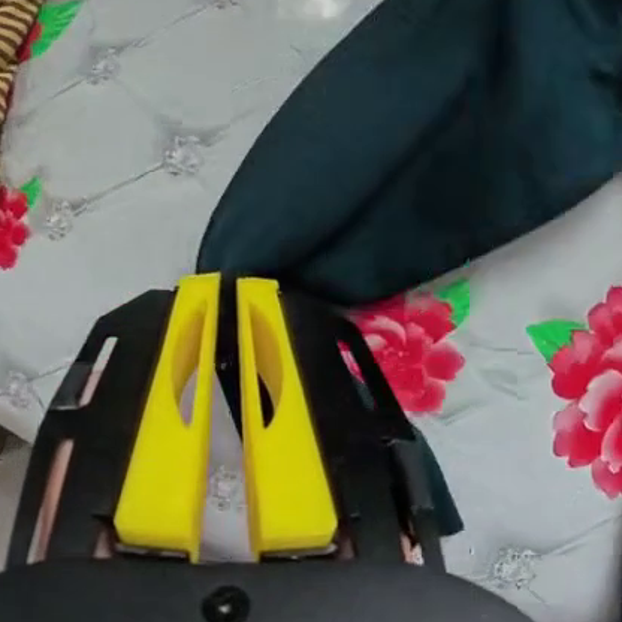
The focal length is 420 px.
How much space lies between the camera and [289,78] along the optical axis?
0.273m

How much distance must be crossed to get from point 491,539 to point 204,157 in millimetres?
328

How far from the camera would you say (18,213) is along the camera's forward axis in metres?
0.303

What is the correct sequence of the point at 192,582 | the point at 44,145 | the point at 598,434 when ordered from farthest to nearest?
the point at 44,145
the point at 598,434
the point at 192,582

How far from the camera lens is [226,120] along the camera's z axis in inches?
10.97

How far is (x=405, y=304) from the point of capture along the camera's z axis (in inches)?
10.38

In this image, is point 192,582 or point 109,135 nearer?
point 192,582

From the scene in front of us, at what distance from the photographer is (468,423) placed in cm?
25.5

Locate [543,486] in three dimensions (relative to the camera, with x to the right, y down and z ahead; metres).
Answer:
(0.155, 0.114, 0.246)

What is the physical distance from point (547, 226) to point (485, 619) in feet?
0.842

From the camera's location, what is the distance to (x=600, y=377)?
24.5 centimetres

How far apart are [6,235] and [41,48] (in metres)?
0.192

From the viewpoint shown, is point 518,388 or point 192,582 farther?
point 518,388

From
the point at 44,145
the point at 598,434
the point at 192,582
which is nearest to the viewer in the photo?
the point at 192,582

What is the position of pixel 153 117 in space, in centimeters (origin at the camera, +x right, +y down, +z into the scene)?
(-11.8, -14.9, 28.6)

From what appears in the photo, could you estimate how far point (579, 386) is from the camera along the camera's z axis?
0.247 meters

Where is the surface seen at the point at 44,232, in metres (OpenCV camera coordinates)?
(-0.219, -0.064, 0.298)

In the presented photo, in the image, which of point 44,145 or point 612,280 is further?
point 44,145

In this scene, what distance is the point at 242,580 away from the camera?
0.051 m

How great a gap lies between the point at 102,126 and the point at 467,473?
37.0 cm

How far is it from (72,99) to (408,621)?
1.311ft

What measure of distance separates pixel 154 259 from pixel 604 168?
311 mm

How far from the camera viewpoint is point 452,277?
260 millimetres
